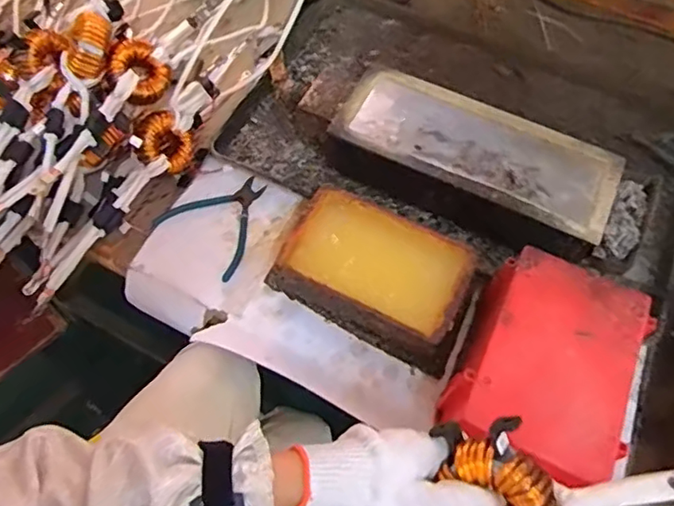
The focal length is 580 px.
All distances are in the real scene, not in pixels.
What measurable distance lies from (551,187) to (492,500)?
424 mm

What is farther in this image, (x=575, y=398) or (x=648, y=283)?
(x=648, y=283)

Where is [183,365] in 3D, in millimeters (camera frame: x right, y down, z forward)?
(-180, 132, 673)

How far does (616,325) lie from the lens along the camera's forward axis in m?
0.59

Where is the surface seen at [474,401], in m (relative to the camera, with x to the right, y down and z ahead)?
(0.124, 0.134, 0.532)

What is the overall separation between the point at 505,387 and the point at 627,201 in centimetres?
30.9

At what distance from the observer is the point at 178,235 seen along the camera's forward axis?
73.3 cm

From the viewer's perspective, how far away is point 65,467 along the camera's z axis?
0.38 m

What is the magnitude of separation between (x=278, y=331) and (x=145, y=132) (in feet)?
0.97

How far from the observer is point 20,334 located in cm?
76.9

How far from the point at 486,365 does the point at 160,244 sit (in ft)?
1.37

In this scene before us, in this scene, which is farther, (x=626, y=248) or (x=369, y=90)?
(x=369, y=90)

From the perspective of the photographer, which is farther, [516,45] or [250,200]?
[516,45]

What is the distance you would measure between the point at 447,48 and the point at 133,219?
21.96 inches

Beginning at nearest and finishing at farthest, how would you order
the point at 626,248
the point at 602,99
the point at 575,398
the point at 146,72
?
1. the point at 575,398
2. the point at 626,248
3. the point at 146,72
4. the point at 602,99

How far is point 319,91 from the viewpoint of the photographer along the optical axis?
76.9 cm

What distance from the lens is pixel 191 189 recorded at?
0.77 meters

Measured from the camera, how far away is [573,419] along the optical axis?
1.721ft

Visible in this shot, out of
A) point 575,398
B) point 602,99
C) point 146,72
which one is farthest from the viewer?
point 602,99

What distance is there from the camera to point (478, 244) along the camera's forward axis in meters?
0.75

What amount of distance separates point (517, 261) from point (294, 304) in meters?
0.26

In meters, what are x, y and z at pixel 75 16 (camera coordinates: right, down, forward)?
(-0.317, -0.287, 0.691)

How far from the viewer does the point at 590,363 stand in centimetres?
56.3
